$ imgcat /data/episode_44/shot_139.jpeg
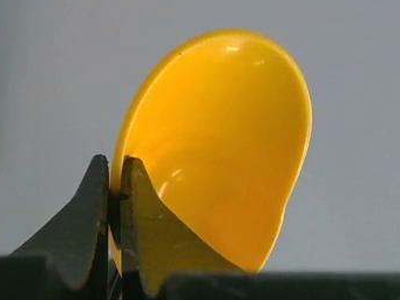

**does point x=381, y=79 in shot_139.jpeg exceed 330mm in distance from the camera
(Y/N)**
Y.

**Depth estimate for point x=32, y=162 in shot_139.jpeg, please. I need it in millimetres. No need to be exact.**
Approximately 817mm.

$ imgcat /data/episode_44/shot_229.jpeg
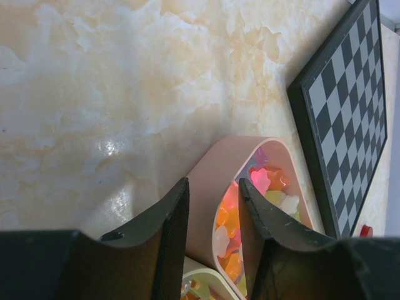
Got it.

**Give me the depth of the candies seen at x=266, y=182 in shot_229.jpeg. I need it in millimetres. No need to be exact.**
Approximately 207mm.

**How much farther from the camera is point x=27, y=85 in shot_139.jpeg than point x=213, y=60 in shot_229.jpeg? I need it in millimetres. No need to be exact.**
591mm.

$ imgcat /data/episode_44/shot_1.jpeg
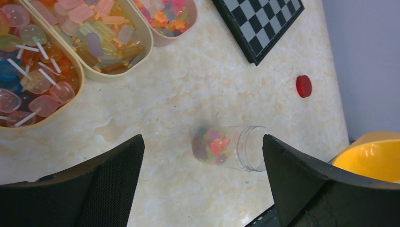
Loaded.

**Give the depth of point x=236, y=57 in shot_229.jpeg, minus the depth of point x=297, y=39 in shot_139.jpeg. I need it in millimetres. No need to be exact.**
-552mm.

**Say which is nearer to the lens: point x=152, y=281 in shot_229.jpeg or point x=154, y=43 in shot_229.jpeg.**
Point x=152, y=281 in shot_229.jpeg.

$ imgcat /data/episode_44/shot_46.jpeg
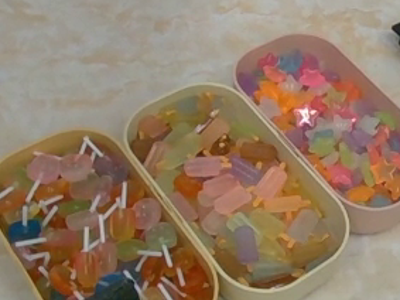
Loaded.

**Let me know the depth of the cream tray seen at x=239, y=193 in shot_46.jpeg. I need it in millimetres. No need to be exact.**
Approximately 454mm.

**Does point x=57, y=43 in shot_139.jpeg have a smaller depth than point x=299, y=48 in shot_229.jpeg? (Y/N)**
N.

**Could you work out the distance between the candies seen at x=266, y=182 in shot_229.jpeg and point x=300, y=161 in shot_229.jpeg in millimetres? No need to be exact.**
Approximately 129mm.

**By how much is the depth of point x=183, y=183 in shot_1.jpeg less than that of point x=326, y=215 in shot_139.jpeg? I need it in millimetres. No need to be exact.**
486mm.

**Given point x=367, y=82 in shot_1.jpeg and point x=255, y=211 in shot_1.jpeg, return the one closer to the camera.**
Point x=255, y=211 in shot_1.jpeg.

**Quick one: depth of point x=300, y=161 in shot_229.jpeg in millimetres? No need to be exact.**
Approximately 316mm.

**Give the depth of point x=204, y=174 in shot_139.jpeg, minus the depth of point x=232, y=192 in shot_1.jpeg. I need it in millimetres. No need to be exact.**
-228mm.

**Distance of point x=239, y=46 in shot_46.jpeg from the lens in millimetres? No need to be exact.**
Approximately 591mm.

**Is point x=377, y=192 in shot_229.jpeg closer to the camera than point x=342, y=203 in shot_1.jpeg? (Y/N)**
N.

